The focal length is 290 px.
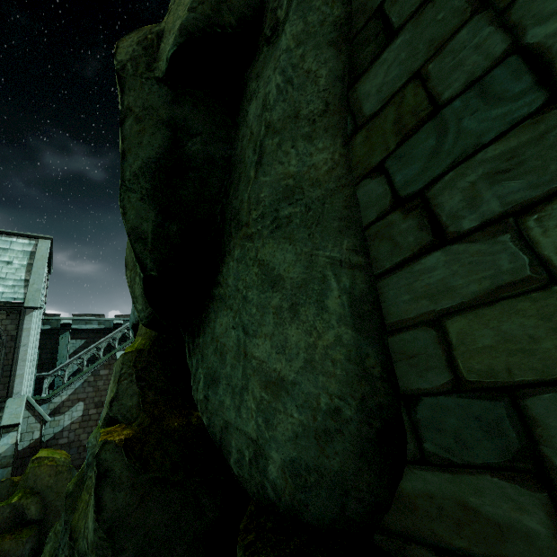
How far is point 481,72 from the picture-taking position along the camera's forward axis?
1805mm

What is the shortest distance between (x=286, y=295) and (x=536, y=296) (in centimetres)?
181

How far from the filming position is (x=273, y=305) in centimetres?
287

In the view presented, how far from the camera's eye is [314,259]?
2.63m

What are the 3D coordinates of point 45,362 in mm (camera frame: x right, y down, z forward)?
(-15766, 5698, 19481)

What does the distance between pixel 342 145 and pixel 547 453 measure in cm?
256

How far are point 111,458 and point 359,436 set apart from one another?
425 centimetres

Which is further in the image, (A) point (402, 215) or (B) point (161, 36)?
(B) point (161, 36)

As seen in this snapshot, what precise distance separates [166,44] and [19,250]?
2262 centimetres

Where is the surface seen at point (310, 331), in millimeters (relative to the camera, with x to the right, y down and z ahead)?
(282, 470, 2514)

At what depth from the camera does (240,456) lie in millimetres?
2881

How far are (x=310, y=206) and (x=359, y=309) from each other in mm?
1118

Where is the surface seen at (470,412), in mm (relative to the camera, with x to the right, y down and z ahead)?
(1128, 789, 1675)

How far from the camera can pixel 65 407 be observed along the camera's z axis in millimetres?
17229

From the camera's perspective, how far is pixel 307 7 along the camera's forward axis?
3080 mm

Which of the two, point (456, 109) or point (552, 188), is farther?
point (456, 109)

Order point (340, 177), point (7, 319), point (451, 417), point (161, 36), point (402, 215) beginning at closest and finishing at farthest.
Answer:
1. point (451, 417)
2. point (402, 215)
3. point (340, 177)
4. point (161, 36)
5. point (7, 319)

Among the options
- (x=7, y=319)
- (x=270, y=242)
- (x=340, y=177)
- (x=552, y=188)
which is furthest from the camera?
(x=7, y=319)

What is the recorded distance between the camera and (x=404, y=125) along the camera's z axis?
220cm

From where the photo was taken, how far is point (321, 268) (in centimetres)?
256

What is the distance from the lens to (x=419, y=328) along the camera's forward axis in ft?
6.45

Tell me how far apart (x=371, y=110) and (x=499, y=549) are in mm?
3053

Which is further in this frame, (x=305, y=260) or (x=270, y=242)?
(x=270, y=242)
